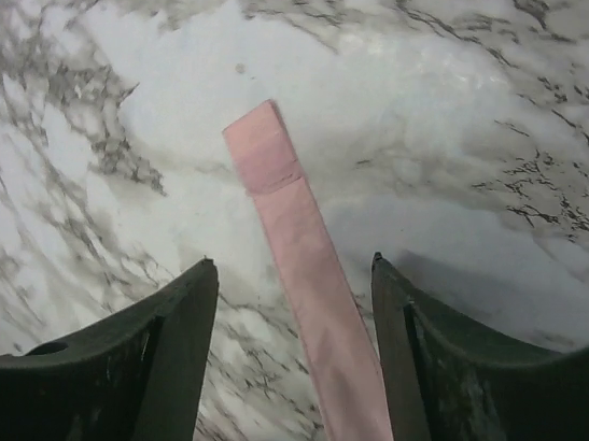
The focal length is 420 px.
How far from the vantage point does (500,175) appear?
12.6 cm

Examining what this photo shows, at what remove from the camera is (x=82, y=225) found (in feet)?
0.95

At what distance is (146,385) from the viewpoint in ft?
0.28

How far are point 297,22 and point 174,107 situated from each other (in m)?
0.08

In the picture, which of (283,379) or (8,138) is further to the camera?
(8,138)

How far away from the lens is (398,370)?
105 millimetres

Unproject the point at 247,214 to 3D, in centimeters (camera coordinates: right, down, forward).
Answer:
(-2.1, -0.3, 19.4)

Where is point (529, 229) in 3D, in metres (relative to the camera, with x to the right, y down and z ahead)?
(0.071, 0.003, 0.124)

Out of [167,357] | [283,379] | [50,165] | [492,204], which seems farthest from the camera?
[50,165]

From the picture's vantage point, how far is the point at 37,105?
0.29 meters

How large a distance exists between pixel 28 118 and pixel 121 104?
0.379ft

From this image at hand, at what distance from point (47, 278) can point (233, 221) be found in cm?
22.2

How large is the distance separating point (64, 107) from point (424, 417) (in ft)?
0.91

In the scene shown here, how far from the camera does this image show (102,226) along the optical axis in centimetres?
27.3

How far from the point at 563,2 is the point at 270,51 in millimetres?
101

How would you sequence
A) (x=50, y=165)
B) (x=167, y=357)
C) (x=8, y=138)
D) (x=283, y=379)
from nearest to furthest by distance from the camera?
(x=167, y=357), (x=283, y=379), (x=50, y=165), (x=8, y=138)

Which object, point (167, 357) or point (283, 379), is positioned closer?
point (167, 357)

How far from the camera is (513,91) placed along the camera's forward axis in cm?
11.9

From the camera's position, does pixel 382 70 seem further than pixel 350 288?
No

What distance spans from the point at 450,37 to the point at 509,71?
0.02 metres

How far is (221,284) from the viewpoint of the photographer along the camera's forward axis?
0.21 meters

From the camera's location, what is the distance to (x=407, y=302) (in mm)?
100

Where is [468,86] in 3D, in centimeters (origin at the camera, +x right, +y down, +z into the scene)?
(5.3, -4.1, 12.6)
